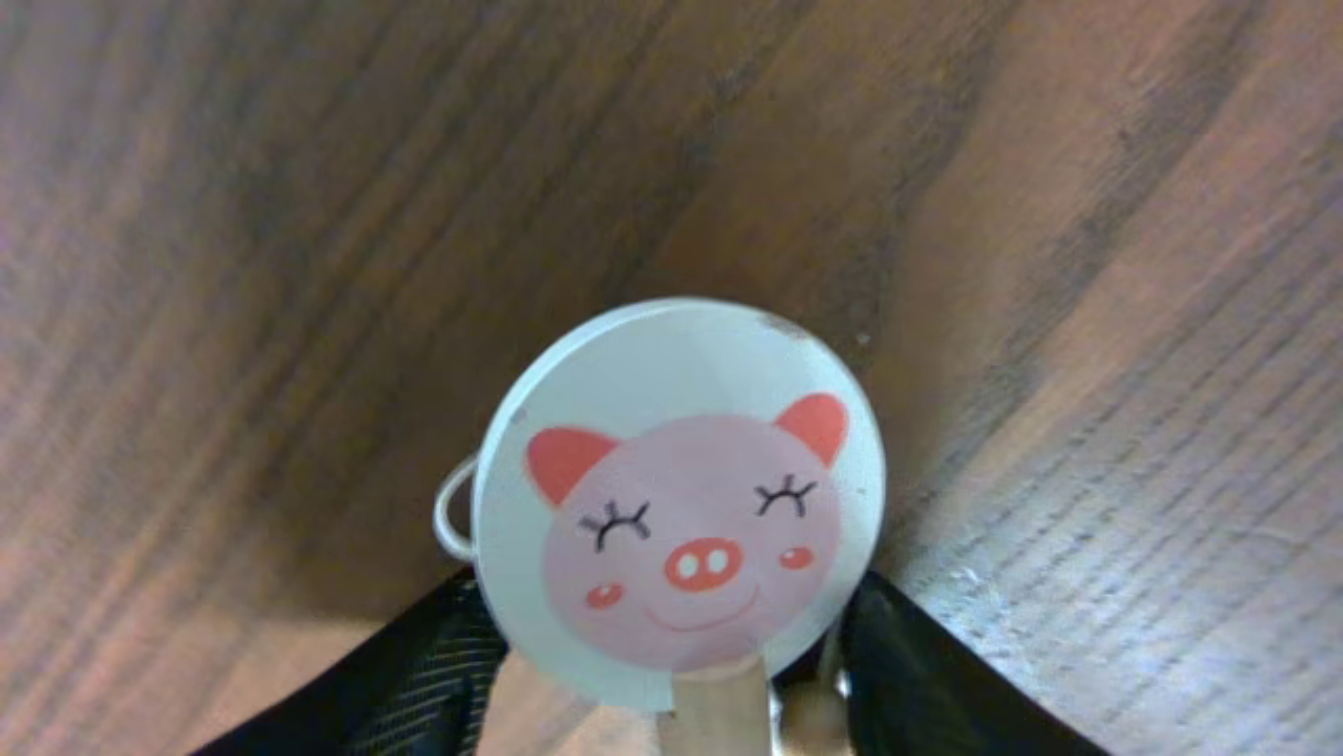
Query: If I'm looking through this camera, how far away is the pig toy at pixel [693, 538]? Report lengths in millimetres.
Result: Depth: 81 mm.
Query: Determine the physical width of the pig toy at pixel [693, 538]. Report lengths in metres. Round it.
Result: I'd put it at 0.04 m.
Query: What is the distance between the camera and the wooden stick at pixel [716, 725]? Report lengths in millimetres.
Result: Around 86 mm.
